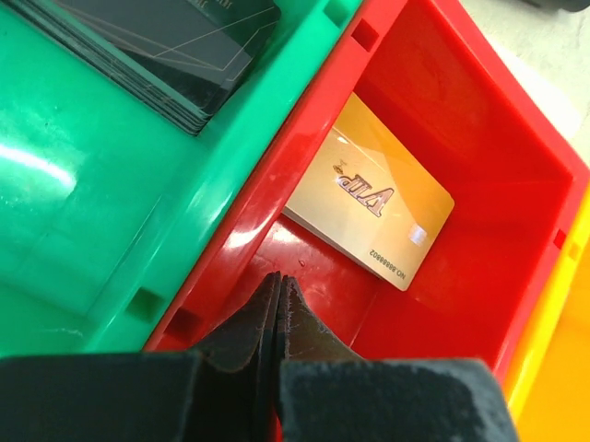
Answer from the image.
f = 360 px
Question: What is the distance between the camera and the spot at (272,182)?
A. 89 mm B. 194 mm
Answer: A

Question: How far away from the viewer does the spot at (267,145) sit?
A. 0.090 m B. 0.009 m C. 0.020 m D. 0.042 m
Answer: A

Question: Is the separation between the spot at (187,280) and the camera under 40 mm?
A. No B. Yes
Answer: A

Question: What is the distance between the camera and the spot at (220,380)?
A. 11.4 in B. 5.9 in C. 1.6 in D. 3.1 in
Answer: C

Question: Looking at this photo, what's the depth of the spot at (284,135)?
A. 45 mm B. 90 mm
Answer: B

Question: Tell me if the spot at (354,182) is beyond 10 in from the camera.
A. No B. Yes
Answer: A

